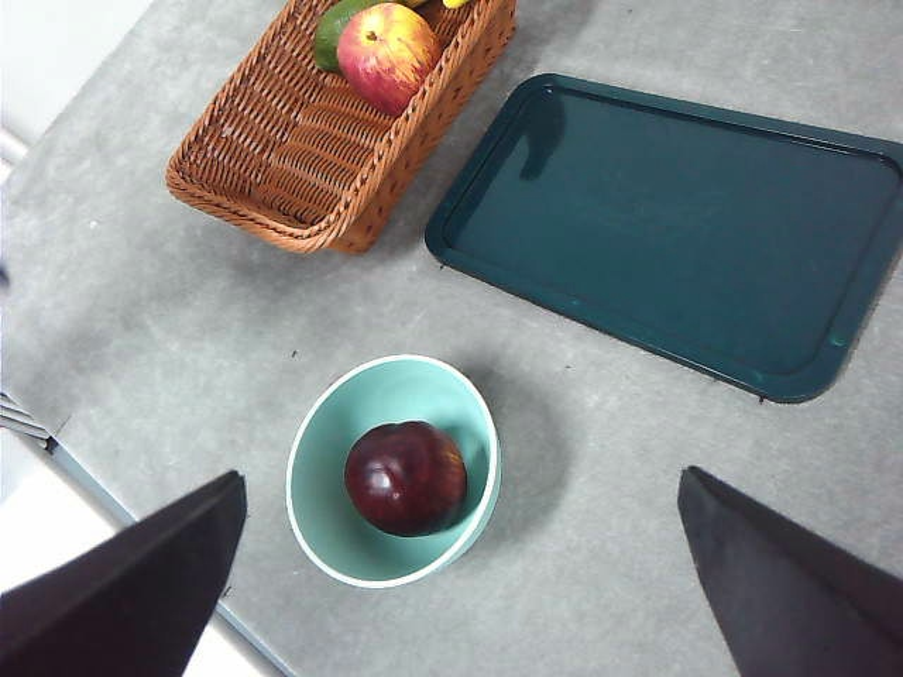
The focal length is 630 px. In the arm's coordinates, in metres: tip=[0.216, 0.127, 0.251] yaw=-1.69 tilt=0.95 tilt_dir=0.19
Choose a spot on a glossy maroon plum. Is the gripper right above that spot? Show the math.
Glossy maroon plum: pixel (405, 476)
Going straight down, the gripper lands at: (645, 618)
Gap right in the image: about -0.099 m
Gap up in the image: about 0.061 m
Image right, in the arm's axes = (cos(yaw), sin(yaw)) = (cos(-1.69), sin(-1.69)) = (-0.119, -0.993)
Image up, in the arm's axes = (-sin(yaw), cos(yaw)) = (0.993, -0.119)
Move = gap right * image right + gap up * image up = -0.099 * (-0.119, -0.993) + 0.061 * (0.993, -0.119) = (0.072, 0.091) m
Goal = tip + move = (0.216, 0.127) + (0.072, 0.091) = (0.288, 0.218) m
Distance to move = sqrt(0.072^2 + 0.091^2) = 0.116 m
Lined up (within 0.02 m)? 0.116 >= 0.02, so no
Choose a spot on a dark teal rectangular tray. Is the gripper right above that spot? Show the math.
Dark teal rectangular tray: pixel (725, 240)
Going straight down, the gripper lands at: (645, 618)
Gap right in the image: about 0.072 m
Gap up in the image: about 0.196 m
Image right, in the arm's axes = (cos(yaw), sin(yaw)) = (cos(-1.69), sin(-1.69)) = (-0.119, -0.993)
Image up, in the arm's axes = (-sin(yaw), cos(yaw)) = (0.993, -0.119)
Move = gap right * image right + gap up * image up = 0.072 * (-0.119, -0.993) + 0.196 * (0.993, -0.119) = (0.186, -0.095) m
Goal = tip + move = (0.216, 0.127) + (0.186, -0.095) = (0.402, 0.032) m
Distance to move = sqrt(0.186^2 + (-0.095)^2) = 0.209 m
Lined up (within 0.02 m)? 0.209 >= 0.02, so no
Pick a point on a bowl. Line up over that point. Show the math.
Bowl: pixel (392, 388)
Going straight down, the gripper lands at: (645, 618)
Gap right in the image: about -0.117 m
Gap up in the image: about 0.118 m
Image right, in the arm's axes = (cos(yaw), sin(yaw)) = (cos(-1.69), sin(-1.69)) = (-0.119, -0.993)
Image up, in the arm's axes = (-sin(yaw), cos(yaw)) = (0.993, -0.119)
Move = gap right * image right + gap up * image up = -0.117 * (-0.119, -0.993) + 0.118 * (0.993, -0.119) = (0.131, 0.102) m
Goal = tip + move = (0.216, 0.127) + (0.131, 0.102) = (0.347, 0.229) m
Distance to move = sqrt(0.131^2 + 0.102^2) = 0.166 m
Already lined up (within 0.02 m)? 0.166 >= 0.02, so no
